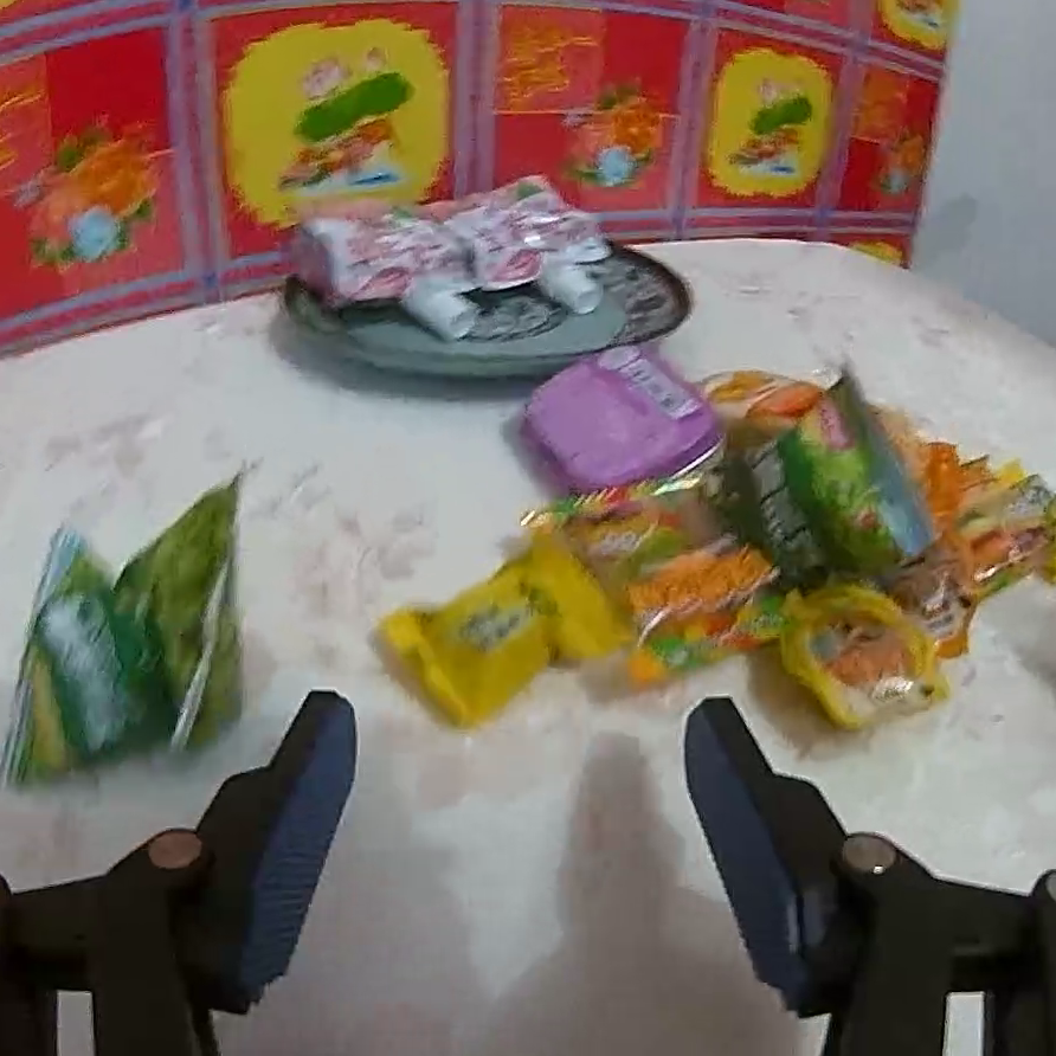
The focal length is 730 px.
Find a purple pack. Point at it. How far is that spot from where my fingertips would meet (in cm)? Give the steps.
Where the fingertips would meet: at (514, 708), depth ≈ 13.1 cm
Purple pack: at (620, 423), depth ≈ 20.6 cm
Ahead = object depth - fingertip depth = 20.6 - 13.1 = 7.5 cm
Right of the fingertips ≈ 3.0 cm
Down from the fingertips ≈ -6.3 cm
Total distance = √(ahead² + right² + down²) = √(7.5² + 3.0² + (-6.3)²) = 10.2 cm
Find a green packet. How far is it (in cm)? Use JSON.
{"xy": [130, 625], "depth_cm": 12.1}
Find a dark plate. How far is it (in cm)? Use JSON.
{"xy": [641, 317], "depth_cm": 29.9}
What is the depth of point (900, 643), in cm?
14.5
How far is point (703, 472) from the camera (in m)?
0.186
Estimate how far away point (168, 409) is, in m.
0.244
